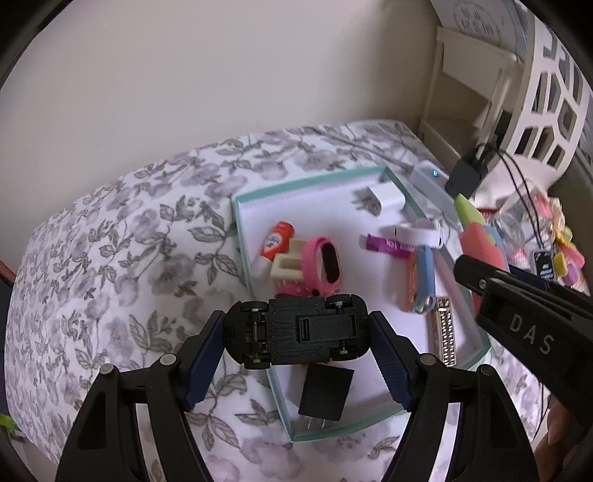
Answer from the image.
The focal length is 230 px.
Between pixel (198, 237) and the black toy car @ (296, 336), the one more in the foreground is the black toy car @ (296, 336).
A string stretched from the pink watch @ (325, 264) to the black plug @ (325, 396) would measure 136 millimeters.
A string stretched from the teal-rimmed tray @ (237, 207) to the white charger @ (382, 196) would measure 190 millimeters.
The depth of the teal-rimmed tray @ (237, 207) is 284 millimeters.
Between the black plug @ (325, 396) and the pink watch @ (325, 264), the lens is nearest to the black plug.
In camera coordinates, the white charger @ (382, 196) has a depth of 278 millimeters.
